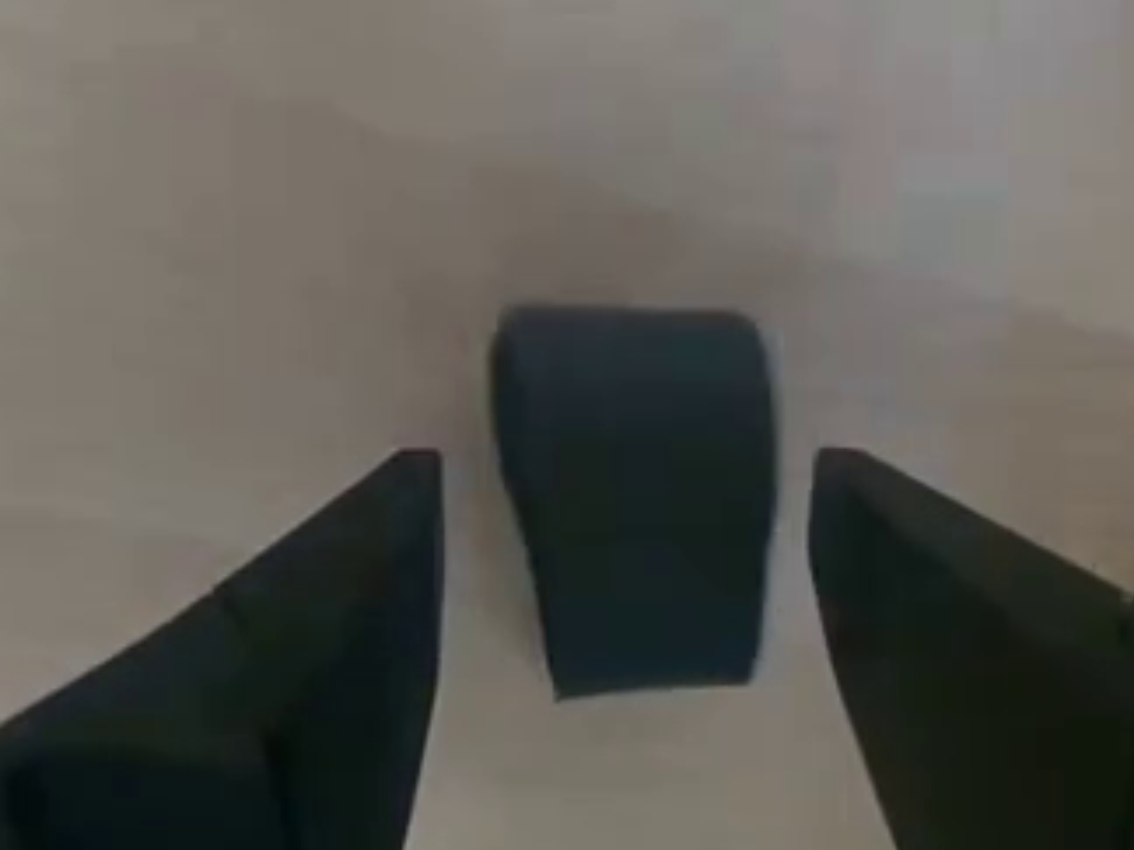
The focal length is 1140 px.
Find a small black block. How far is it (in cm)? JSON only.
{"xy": [631, 407], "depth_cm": 11.5}
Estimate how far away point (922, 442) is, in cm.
13.0
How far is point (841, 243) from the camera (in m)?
0.12
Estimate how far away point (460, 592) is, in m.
0.13
